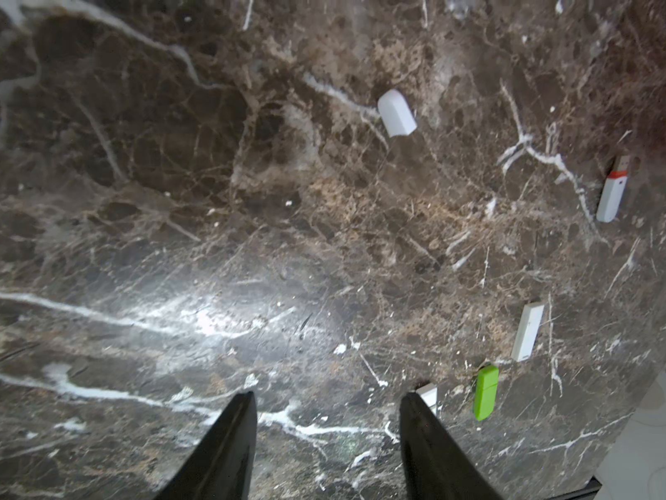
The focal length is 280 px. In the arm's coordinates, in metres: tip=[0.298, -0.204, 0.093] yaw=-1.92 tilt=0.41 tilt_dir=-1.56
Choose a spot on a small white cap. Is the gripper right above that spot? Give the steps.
Small white cap: at (393, 108)
Going straight down, the gripper lands at: (273, 296)
Error right in the picture ≈ 0.066 m
Error up in the picture ≈ 0.096 m
Picture right, in the arm's axes = (cos(yaw), sin(yaw)) = (cos(-1.92), sin(-1.92)) = (-0.342, -0.940)
Picture up, in the arm's axes = (-sin(yaw), cos(yaw)) = (0.940, -0.342)
Move = error right × picture right + error up × picture up = 0.066 × (-0.342, -0.940) + 0.096 × (0.940, -0.342) = (0.068, -0.095) m
New position = tip + move = (0.298, -0.204) + (0.068, -0.095) = (0.366, -0.299) m
Length of the move = √(0.068² + (-0.095)²) = 0.117 m
Lined up (within 0.02 m)? 0.117 ≥ 0.02, so no
